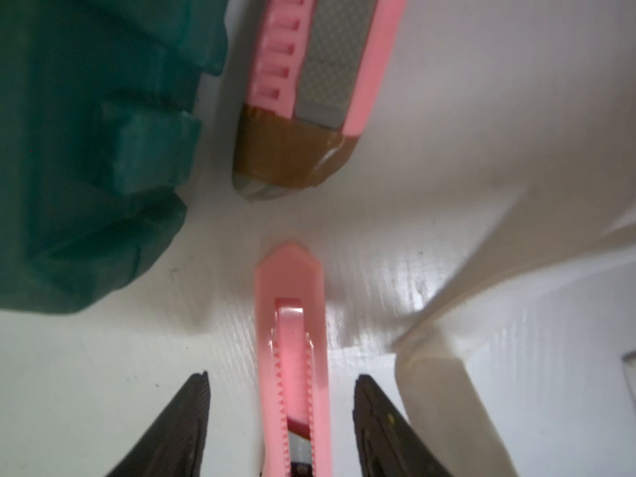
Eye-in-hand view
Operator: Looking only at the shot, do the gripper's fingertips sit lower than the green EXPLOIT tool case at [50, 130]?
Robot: yes
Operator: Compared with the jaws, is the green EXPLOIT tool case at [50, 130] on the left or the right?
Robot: left
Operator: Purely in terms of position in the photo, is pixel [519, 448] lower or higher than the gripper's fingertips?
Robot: lower
